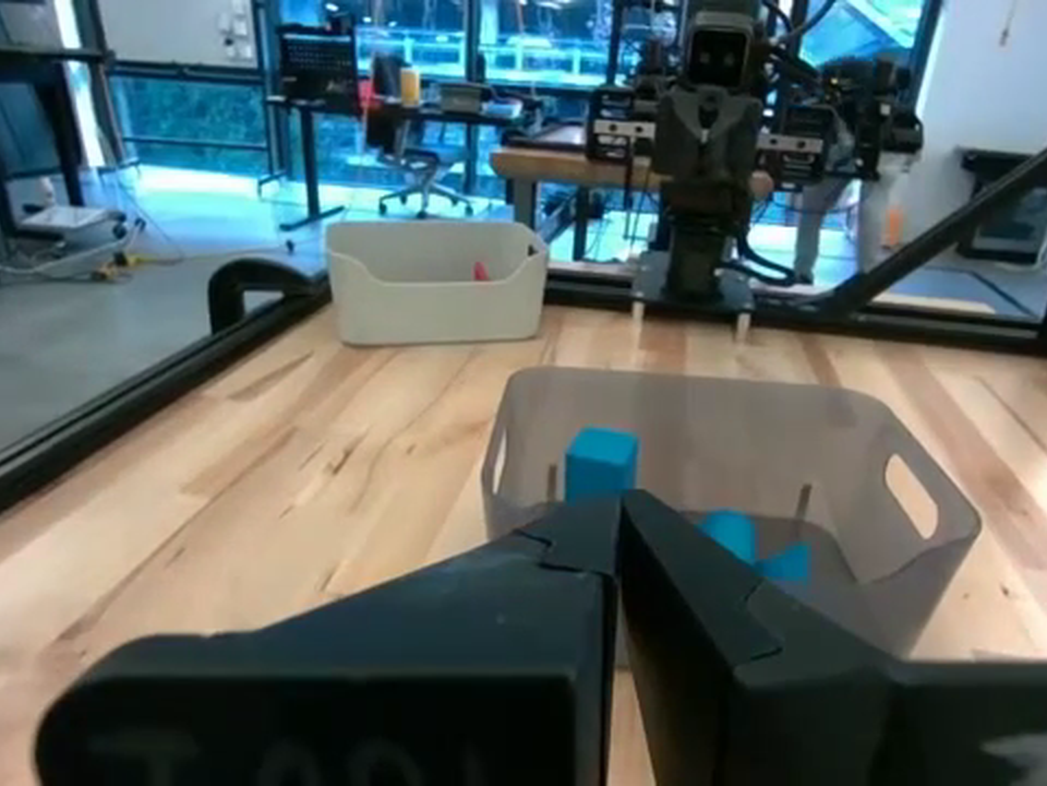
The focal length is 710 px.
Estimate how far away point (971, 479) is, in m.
0.46
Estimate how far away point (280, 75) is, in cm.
393.6
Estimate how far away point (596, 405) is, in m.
0.40
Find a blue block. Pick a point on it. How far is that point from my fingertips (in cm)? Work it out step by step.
Where the fingertips would meet: at (613, 524), depth ≈ 11.0 cm
Blue block: at (600, 457), depth ≈ 32.9 cm
Forward = object depth - fingertip depth = 32.9 - 11.0 = 21.9 cm
Right of the fingertips ≈ 1.4 cm
Down from the fingertips ≈ 0.7 cm
Straight-line distance = sqrt(forward^2 + right^2 + down^2) = sqrt(21.9^2 + 1.4^2 + 0.7^2) = 22.0 cm
